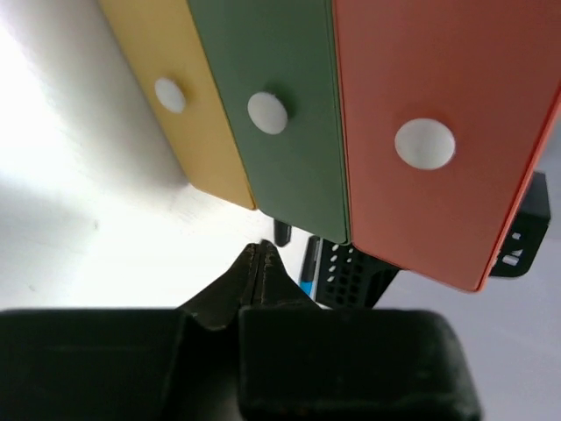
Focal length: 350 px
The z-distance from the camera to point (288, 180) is 7.9 in.
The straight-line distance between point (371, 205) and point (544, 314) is 33.4 in.
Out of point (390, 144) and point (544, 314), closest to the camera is point (390, 144).
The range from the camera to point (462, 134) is 4.8 in.
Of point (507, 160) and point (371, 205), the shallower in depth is point (507, 160).
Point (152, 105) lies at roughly 9.2 in from the camera.
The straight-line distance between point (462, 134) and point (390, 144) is 1.1 in.
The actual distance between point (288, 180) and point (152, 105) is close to 4.4 in.
